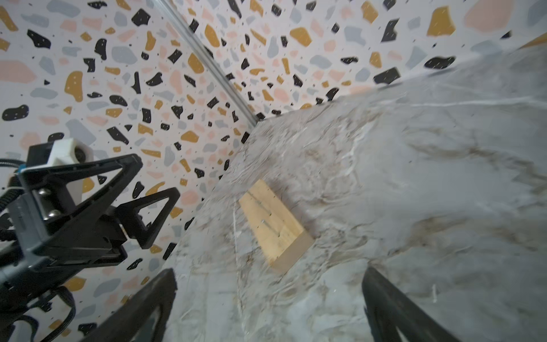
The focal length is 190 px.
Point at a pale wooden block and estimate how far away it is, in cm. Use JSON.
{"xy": [275, 225], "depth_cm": 35.3}
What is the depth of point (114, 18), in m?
0.558
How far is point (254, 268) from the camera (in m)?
0.374
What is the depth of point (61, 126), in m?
0.500
